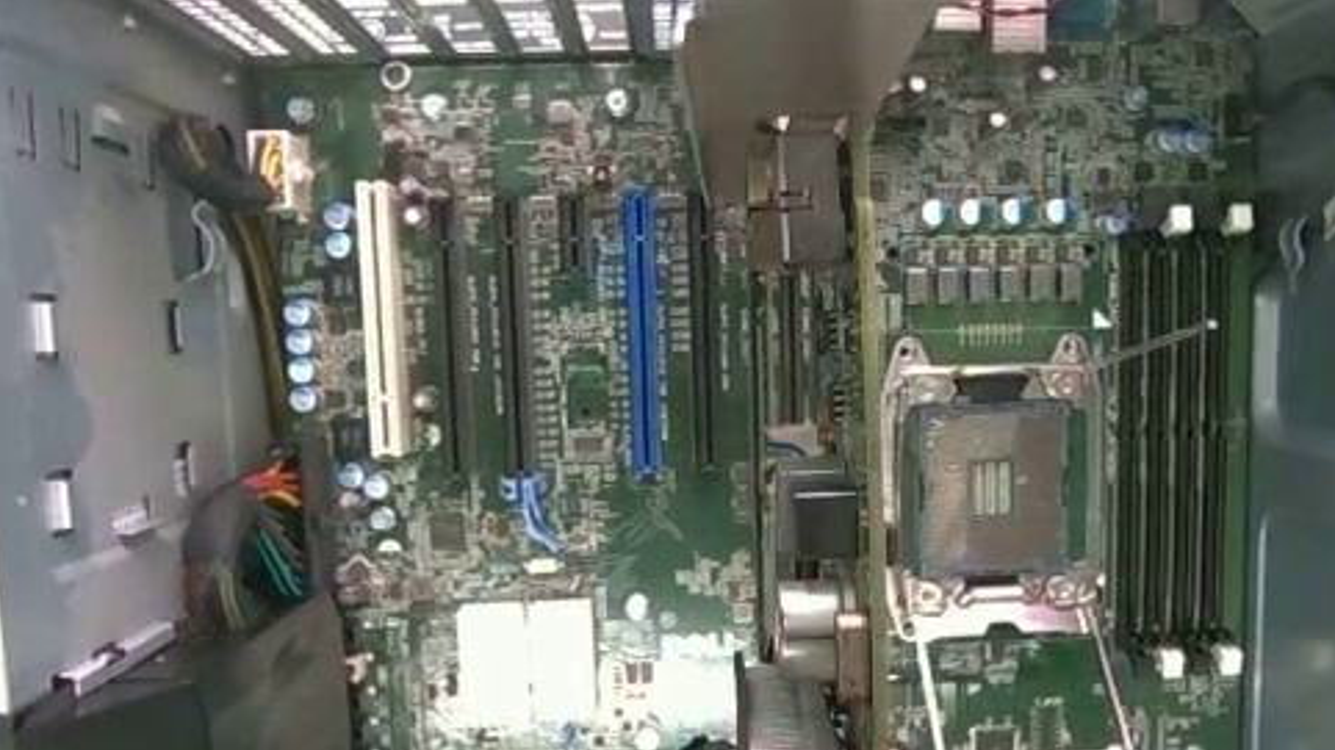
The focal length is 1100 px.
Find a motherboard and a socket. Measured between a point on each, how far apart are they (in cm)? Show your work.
Motherboard: pixel (524, 607), depth ≈ 36.2 cm
Socket: pixel (995, 485), depth ≈ 36.8 cm
Offset in the image plane ≈ 16.2 cm
Depth offset = 36.8 − 36.2 = 0.6 cm
Straight-line distance = √(offset in the image plane² + depth offset²) = √(16.2² + 0.6²) = 16.2 cm
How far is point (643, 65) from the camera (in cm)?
35.0
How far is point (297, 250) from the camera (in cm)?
34.8
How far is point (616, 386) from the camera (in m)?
0.359
